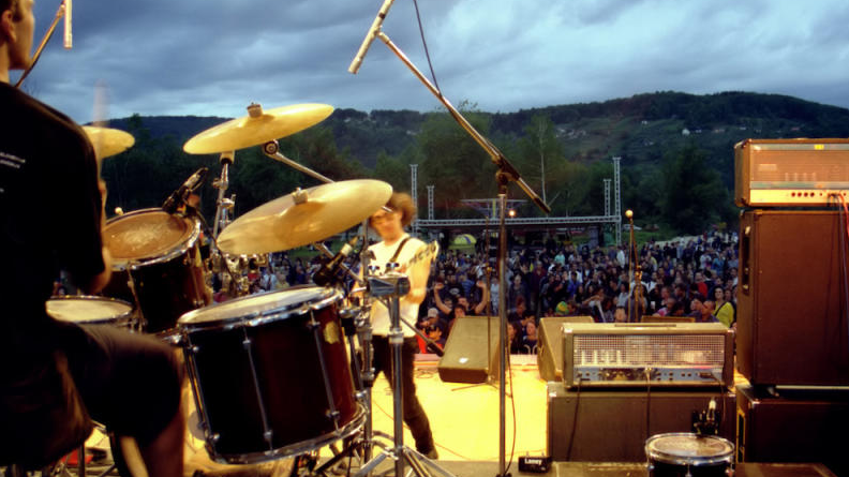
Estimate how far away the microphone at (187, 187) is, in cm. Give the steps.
Edge pixels: (208, 169), (166, 212)
True span parallel to the image plane ~ 26.1 cm
Span in the image = sqrt((208 - 166)**2 + (212 - 169)**2) = 60 px
Focal length ~ 690 px
Depth = focal length * true span / span in the image = 690 * 26.1 / 60 = 300.1 cm
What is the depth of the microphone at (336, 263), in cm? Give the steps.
Edge pixels: (343, 243), (343, 288)
True span parallel to the image plane ~ 15.7 cm
Span in the image = 288 - 243 = 45 px
Depth = focal length * true span / span in the image = 690 * 15.7 / 45 = 240.7 cm
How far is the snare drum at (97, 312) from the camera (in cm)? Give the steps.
Edge pixels: (46, 306), (136, 314)
True span parallel to the image plane ~ 32.3 cm
Span in the image = sqrt((136 - 46)**2 + (314 - 306)**2) = 90 px
Depth = focal length * true span / span in the image = 690 * 32.3 / 90 = 247.6 cm
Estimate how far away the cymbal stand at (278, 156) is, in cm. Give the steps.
Edge pixels: (264, 144), (333, 182)
True span parallel to the image plane ~ 37.9 cm
Span in the image = sqrt((333 - 264)**2 + (182 - 144)**2) = 79 px
Depth = focal length * true span / span in the image = 690 * 37.9 / 79 = 331.0 cm
